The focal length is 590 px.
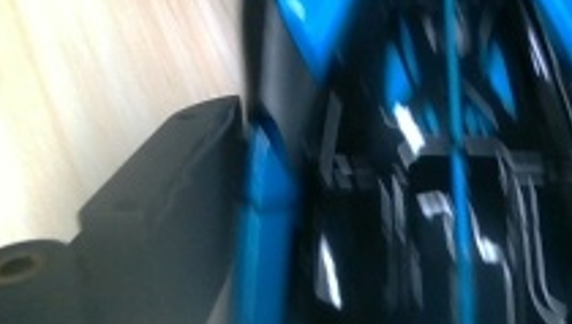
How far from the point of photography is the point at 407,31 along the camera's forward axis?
0.249 ft

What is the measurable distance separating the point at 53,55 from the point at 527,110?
0.326 feet

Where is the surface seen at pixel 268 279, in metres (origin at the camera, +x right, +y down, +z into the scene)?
(-0.002, 0.014, 0.073)

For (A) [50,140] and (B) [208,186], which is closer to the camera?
(B) [208,186]

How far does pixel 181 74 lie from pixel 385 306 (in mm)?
71

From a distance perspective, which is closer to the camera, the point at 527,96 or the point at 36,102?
the point at 527,96

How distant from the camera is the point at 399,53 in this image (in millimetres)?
76

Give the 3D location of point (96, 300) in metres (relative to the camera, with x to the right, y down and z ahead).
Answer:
(-0.020, 0.015, 0.070)

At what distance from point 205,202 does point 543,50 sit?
4.8 centimetres

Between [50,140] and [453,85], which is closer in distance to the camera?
[453,85]

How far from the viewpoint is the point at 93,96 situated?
0.413 ft

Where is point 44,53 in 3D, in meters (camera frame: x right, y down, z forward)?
(-0.049, -0.023, 0.131)

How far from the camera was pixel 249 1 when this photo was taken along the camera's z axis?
83mm

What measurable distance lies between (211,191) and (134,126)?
0.046m

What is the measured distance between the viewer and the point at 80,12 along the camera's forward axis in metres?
0.133

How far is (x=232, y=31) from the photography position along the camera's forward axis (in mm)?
125

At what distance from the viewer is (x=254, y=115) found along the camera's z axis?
0.257 ft

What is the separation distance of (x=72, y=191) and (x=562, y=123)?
90 millimetres

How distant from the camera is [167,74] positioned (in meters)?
0.124

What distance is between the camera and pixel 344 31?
7.7 cm

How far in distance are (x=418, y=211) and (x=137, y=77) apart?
7.4 cm
